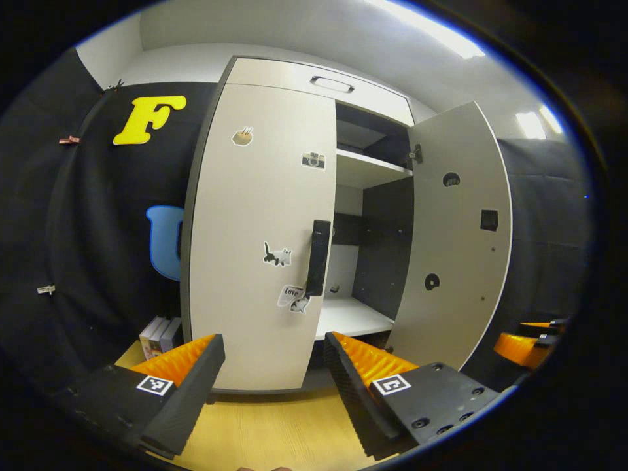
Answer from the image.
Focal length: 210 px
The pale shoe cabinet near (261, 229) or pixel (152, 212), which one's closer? the pale shoe cabinet near (261, 229)
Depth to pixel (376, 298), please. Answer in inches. 23.1 inches
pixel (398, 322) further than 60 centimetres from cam no
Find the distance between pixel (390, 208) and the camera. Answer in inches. 22.2 inches
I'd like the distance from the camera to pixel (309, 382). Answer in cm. 40.7 centimetres
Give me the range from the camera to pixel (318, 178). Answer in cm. 36.0 centimetres
